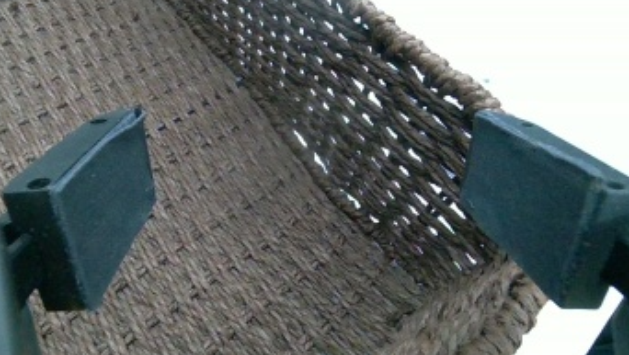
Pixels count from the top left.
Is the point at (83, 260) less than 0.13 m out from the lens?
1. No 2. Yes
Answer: 2.
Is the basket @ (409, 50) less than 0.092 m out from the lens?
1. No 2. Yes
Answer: 1.
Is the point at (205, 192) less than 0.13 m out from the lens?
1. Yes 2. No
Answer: 2.
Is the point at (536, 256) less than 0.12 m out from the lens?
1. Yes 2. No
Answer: 1.
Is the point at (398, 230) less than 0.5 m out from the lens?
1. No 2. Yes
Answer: 2.
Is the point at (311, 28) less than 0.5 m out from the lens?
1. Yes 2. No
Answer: 1.
